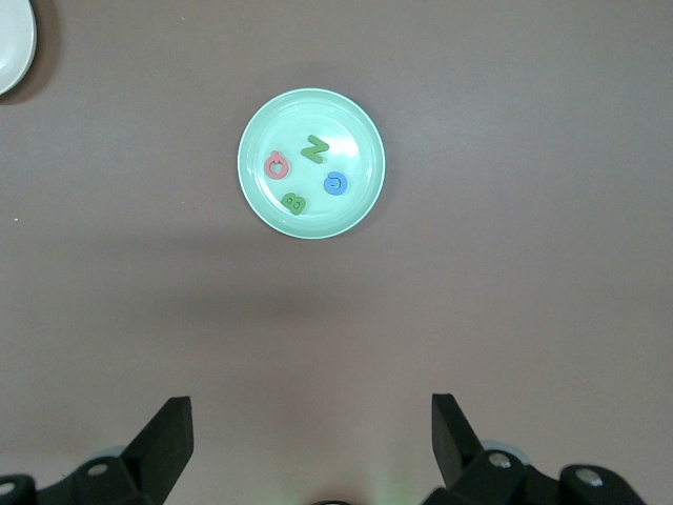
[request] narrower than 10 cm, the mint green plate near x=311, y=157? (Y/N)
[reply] N.
